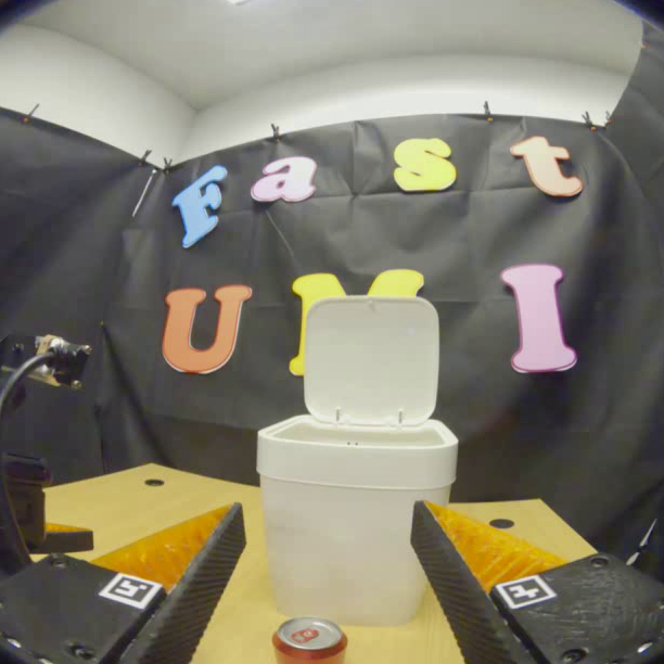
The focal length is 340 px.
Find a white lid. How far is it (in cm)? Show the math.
Location: (369, 332)
Edge pixels: (305, 360), (438, 360)
Span in the image = 438 - 305 = 133 px
Actual span: about 19.3 cm
Depth = focal length * actual span / span in the image = 340 * 19.3 / 133 = 49.3 cm
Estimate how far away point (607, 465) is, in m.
0.615
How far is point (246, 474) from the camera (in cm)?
88.9
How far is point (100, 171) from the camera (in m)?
0.981
